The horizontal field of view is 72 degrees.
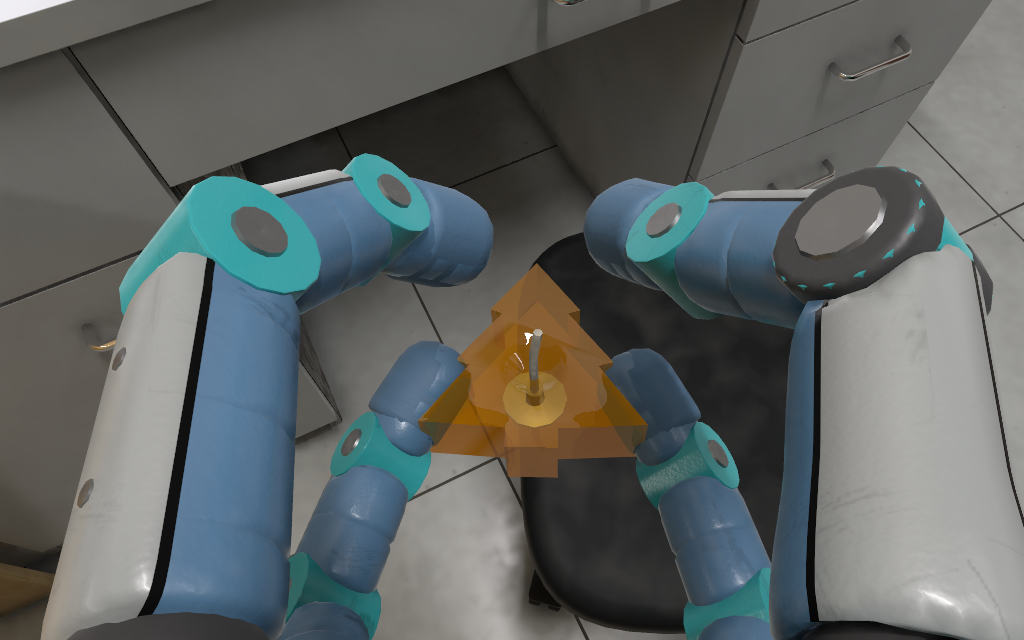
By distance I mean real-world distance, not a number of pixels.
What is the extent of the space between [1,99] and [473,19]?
306 millimetres

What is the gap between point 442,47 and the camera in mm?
528

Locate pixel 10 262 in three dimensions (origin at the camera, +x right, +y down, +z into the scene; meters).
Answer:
(-0.365, -0.042, 0.511)

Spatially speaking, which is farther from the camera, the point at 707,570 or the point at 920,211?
the point at 707,570

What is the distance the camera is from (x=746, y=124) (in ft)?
2.732

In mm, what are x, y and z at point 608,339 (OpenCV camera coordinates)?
(86, 17, 626)

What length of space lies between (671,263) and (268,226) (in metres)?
0.049

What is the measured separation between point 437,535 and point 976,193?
108.9cm

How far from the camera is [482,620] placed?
3.061ft

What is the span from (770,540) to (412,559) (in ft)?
1.850

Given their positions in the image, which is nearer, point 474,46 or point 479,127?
point 474,46

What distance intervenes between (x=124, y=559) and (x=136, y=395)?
14 millimetres

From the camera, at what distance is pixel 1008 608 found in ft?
0.140

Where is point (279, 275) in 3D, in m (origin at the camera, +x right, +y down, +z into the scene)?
(-0.023, -0.004, 0.069)

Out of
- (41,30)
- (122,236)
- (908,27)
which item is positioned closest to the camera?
(41,30)

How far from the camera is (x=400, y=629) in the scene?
92.9 centimetres

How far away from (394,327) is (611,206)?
3.427 feet

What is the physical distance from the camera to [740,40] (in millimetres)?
704

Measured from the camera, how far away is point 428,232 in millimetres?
101

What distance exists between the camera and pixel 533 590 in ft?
2.910

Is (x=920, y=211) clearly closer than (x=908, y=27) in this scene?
Yes

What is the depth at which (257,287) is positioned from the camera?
0.066 metres

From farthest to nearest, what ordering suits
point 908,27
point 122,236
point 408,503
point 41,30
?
point 408,503, point 908,27, point 122,236, point 41,30
